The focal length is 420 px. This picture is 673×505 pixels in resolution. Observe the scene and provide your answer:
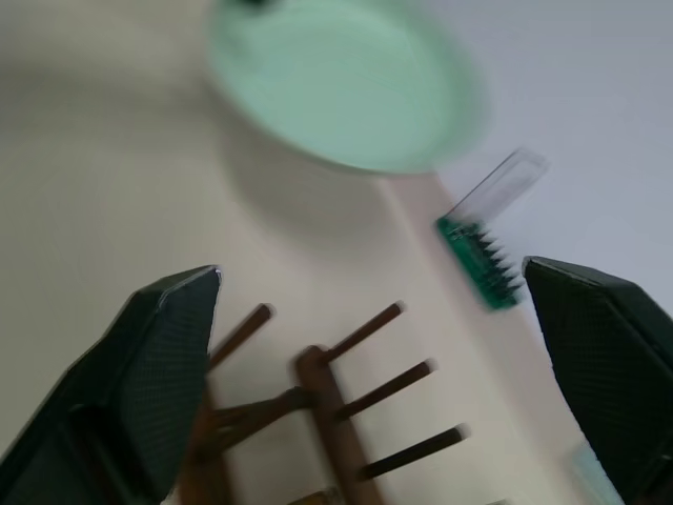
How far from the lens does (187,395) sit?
0.078 metres

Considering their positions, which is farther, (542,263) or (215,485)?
(215,485)

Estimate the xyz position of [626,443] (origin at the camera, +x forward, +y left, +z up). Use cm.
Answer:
(6.6, -4.7, -3.1)

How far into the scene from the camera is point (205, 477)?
0.659 feet

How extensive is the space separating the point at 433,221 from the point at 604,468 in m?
0.520

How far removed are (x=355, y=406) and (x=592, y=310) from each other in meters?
0.172

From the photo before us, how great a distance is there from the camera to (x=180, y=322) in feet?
0.252

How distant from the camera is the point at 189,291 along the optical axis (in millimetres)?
83

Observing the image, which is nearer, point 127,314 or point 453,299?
point 127,314

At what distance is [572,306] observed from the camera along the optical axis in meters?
0.080

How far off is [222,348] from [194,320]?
9.9cm

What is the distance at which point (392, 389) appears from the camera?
0.705ft

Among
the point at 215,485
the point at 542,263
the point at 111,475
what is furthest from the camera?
the point at 215,485

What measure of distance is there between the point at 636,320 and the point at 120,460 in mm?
83

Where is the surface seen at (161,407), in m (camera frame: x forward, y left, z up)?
(0.068, 0.028, -0.026)

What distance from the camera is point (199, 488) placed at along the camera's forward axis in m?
0.197

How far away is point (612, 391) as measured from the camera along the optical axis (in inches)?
2.73

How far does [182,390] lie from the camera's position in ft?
0.247

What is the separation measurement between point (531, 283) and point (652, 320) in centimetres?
3.1

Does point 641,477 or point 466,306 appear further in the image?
point 466,306

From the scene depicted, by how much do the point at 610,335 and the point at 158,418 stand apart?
7.6 cm

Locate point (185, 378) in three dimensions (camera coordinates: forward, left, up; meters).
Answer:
(0.077, 0.027, -0.024)

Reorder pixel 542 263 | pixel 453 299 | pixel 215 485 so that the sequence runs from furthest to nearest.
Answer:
pixel 453 299
pixel 215 485
pixel 542 263
